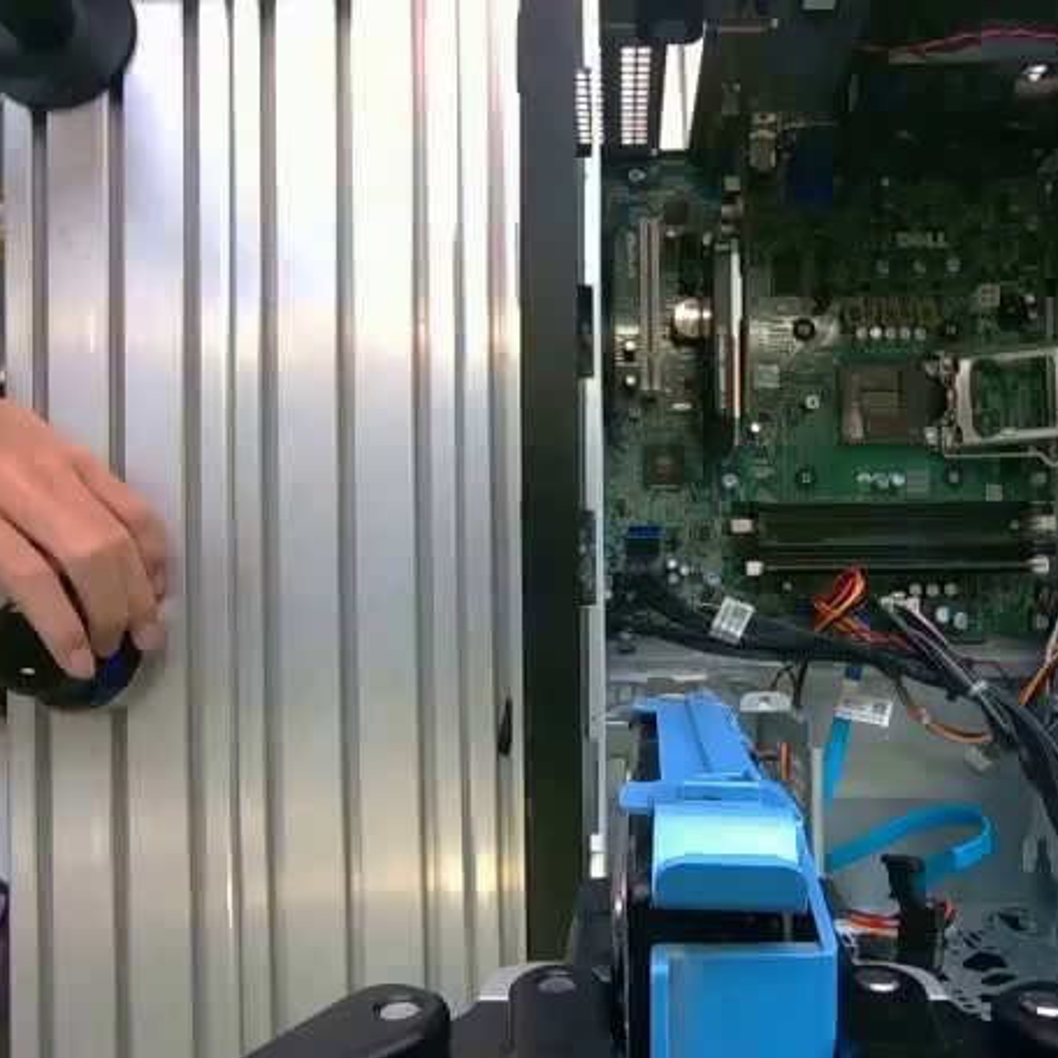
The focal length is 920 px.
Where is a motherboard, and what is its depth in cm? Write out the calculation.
Pixel: (836, 360)
Endpoints: (825, 583), (847, 184)
Size in the image = √((847 − 825)² + (583 − 184)²) = 400 px
Actual size ≈ 20.4 cm
Depth = focal length × actual size ÷ size in the image = 920 × 20.4 ÷ 400 = 46.9 cm
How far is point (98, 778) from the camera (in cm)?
47.4
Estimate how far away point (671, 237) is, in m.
0.457
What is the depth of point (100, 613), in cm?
42.3
